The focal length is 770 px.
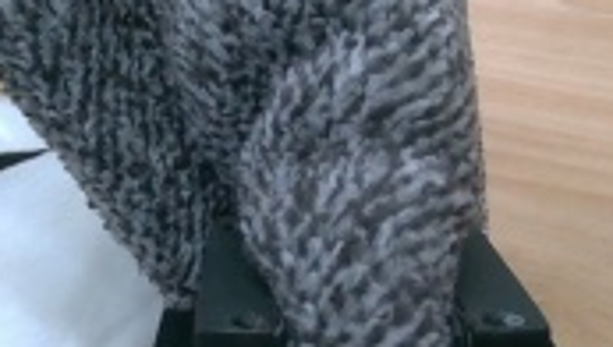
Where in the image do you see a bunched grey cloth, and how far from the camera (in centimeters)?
(306,100), 8.2 centimeters

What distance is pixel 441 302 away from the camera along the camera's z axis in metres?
0.076

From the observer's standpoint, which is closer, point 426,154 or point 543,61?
point 426,154

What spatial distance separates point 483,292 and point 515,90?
0.254 metres

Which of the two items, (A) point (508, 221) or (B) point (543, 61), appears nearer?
(A) point (508, 221)

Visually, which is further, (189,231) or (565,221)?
(565,221)

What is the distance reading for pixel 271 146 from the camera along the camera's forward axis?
0.083 meters

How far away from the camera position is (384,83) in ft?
0.265

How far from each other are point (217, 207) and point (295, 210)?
0.019 meters

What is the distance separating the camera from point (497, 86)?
1.067ft

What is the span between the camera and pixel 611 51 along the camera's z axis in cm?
32.2

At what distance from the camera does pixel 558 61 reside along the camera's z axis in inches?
12.83

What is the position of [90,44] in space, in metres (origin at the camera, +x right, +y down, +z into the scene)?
(-0.025, -0.015, 0.089)

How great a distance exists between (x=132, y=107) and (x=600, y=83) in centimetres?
25.9

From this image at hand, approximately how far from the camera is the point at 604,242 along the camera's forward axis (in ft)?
0.843

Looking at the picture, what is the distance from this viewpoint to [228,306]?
0.255 feet

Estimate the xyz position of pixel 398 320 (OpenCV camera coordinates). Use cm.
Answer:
(0.9, 1.4, 7.3)
